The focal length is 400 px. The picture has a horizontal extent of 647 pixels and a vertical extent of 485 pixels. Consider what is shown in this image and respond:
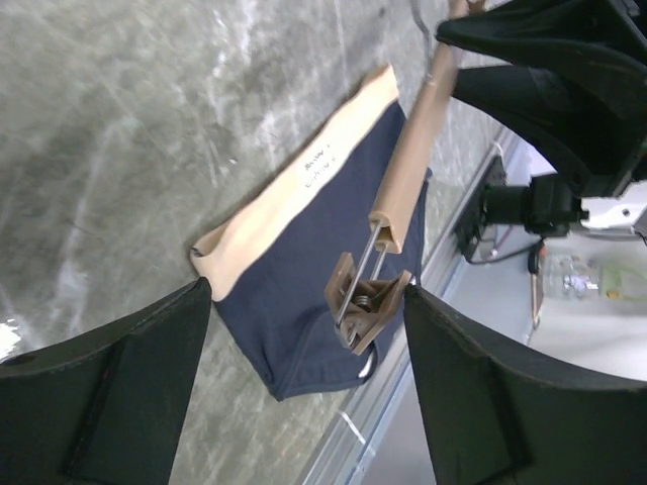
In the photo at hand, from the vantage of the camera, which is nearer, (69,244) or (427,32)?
(69,244)

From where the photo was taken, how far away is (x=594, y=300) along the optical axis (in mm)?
997

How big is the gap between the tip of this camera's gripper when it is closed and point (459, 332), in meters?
0.067

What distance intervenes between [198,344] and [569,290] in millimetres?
1119

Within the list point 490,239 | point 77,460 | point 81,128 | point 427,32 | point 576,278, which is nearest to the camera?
point 77,460

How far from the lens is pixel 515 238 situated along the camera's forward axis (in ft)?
2.568

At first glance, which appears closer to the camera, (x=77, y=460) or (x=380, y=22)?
(x=77, y=460)

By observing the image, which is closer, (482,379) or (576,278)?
(482,379)

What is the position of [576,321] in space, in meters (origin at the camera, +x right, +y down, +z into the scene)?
(0.801, 0.242, 1.232)

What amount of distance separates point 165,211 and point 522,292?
0.854 meters

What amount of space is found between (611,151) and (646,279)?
39.08 inches

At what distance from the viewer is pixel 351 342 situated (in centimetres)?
16.1

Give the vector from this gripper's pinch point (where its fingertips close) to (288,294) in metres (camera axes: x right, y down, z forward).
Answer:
(-0.020, 0.021, 0.163)

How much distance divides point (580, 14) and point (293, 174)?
0.196 meters

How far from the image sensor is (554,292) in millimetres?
1038

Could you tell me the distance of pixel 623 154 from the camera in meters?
0.192

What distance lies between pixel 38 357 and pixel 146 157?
167mm

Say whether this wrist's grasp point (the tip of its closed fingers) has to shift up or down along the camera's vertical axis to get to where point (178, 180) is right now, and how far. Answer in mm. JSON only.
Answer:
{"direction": "up", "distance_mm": 57}

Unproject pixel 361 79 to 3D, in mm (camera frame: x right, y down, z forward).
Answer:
(37, -155, 368)

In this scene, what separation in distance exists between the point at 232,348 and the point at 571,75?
25.7 cm

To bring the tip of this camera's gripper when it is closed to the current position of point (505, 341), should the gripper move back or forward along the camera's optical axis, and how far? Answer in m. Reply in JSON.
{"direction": "back", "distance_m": 0.057}

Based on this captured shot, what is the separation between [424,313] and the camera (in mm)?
122

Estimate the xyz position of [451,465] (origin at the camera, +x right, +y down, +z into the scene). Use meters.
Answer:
(0.032, 0.054, 0.096)

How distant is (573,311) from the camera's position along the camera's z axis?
121.8 centimetres

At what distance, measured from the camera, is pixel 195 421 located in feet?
0.859

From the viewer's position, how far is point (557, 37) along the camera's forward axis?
0.664 ft

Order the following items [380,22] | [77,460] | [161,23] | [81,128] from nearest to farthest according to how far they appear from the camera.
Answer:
[77,460] → [81,128] → [161,23] → [380,22]
